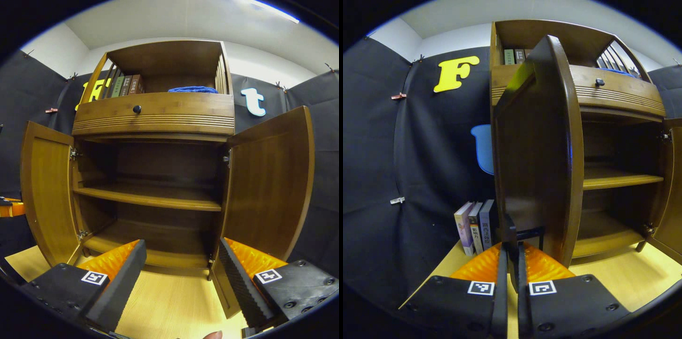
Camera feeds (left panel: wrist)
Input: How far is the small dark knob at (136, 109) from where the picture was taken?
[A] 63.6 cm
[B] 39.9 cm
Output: [B]
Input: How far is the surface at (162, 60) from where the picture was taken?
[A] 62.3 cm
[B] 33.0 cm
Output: [A]
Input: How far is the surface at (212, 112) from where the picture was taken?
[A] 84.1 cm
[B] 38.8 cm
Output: [B]
